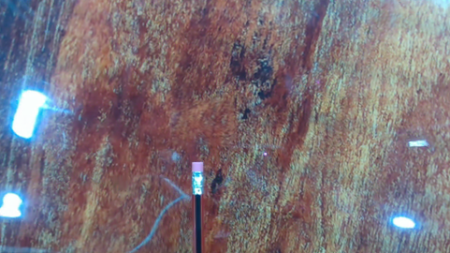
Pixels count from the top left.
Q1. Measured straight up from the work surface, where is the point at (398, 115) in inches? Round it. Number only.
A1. 0

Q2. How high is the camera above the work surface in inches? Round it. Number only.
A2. 12

